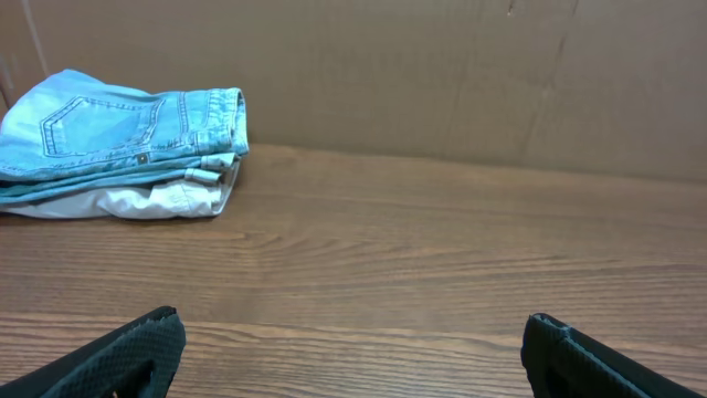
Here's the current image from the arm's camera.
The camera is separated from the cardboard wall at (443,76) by 22.6in.
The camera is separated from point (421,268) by 14.9in.
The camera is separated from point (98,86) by 19.3in.
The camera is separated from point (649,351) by 12.3in.
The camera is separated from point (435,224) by 17.7in.
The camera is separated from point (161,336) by 3.4in.
